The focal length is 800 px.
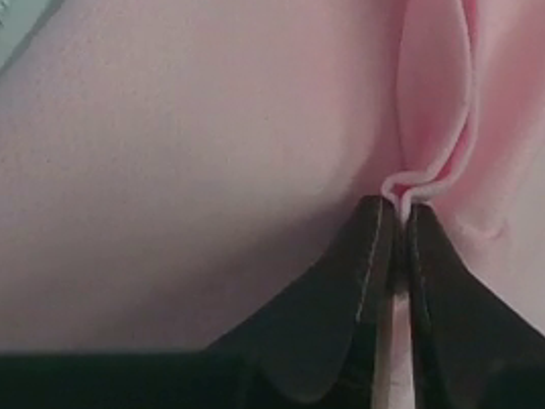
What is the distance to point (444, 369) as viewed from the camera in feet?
0.24

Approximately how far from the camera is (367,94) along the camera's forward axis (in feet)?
0.50

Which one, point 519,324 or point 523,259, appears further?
point 523,259

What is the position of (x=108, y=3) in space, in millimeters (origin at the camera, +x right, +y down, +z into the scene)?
(-24, -30, 122)

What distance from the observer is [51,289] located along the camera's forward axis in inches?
5.01

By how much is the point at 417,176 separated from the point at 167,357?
124 millimetres

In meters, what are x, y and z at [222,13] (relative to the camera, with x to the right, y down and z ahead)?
(-0.008, -0.032, 0.133)

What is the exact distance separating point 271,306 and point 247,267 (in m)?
0.05

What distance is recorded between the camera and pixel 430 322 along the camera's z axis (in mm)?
88

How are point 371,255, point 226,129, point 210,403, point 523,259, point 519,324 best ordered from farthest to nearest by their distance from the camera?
point 523,259, point 226,129, point 371,255, point 519,324, point 210,403

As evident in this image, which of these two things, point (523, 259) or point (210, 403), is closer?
point (210, 403)

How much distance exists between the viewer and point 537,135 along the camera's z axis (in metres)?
0.17

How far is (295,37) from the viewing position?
0.14m

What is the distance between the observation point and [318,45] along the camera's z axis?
0.475 ft

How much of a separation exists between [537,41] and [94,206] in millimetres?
103

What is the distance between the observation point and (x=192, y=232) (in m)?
0.14

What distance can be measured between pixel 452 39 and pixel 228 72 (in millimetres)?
46

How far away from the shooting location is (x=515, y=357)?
0.254 ft

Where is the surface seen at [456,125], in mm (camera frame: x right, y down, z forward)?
(36, -16, 154)

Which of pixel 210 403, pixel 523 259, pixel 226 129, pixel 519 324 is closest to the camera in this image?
pixel 210 403

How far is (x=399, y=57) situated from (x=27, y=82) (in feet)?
0.23

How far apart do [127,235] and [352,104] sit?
0.05m

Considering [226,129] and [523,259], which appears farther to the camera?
[523,259]
